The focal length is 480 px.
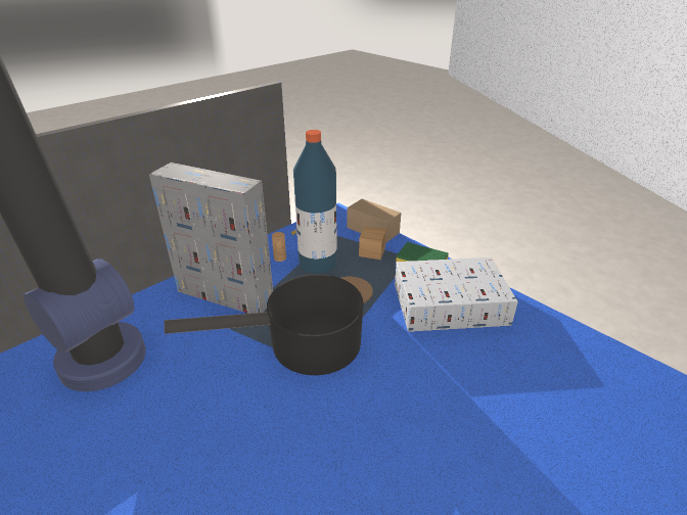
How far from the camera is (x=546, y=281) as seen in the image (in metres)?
2.280

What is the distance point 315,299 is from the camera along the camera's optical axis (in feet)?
3.106

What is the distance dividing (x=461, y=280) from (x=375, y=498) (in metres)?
0.457

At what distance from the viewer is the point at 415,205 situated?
290.8 centimetres

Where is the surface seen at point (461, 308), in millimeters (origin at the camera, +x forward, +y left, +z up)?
(900, -223, -95)

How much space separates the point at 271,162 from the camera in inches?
57.08

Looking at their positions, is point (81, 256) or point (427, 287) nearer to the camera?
point (81, 256)

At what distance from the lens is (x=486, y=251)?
249.1cm

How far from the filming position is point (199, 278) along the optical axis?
971 mm

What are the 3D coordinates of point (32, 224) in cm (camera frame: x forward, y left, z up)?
(67.9, 43.6, 4.7)

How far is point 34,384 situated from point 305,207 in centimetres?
57.3

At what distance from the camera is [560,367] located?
848 mm

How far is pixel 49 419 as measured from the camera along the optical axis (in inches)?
29.93

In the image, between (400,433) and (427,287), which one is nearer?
(400,433)

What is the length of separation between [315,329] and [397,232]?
401mm

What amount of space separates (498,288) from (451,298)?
10.3 centimetres

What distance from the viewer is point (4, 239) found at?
1.032 m

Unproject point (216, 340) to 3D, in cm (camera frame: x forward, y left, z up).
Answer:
(90.5, 23.8, -15.6)

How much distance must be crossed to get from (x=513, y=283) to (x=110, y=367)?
1.891 metres

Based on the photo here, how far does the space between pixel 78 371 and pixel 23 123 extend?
39.7 centimetres
